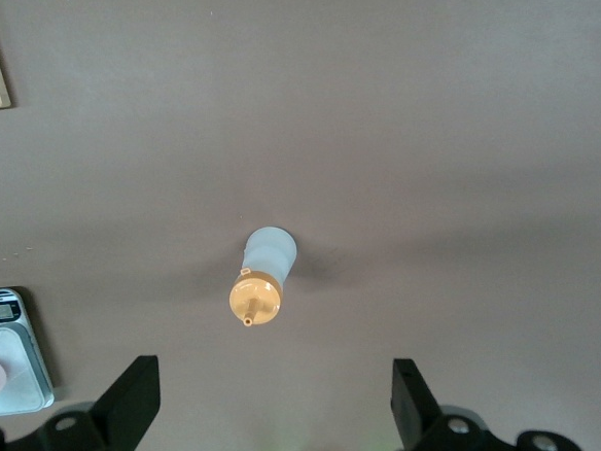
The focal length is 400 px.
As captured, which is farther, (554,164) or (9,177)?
(9,177)

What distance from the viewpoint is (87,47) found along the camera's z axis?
492 millimetres

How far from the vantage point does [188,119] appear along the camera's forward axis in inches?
20.16

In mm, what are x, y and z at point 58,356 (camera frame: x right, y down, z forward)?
(-378, 205, 622)

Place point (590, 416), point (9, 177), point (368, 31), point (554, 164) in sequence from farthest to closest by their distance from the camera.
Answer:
point (590, 416) > point (9, 177) > point (554, 164) > point (368, 31)

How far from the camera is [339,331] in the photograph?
0.59 m

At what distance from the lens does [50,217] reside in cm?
55.8

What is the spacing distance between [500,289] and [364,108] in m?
0.32

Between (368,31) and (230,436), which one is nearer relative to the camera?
(368,31)

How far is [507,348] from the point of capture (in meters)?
0.59

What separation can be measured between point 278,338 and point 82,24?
490 millimetres

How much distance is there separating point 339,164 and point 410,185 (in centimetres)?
9.9

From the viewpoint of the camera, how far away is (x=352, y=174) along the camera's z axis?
1.719 ft

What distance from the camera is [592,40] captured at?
46.7 cm

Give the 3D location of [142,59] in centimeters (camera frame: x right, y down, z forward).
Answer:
(-19.6, -20.7, 49.3)

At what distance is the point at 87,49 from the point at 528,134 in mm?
565

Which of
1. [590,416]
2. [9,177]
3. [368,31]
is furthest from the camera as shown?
[590,416]

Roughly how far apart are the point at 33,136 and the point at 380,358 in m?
0.58

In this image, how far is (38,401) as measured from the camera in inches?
23.82

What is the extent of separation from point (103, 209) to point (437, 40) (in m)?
0.49

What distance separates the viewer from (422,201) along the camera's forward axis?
530mm

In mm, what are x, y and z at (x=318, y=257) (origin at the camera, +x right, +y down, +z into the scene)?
(25, 45, 559)

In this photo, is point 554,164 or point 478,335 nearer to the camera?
point 554,164
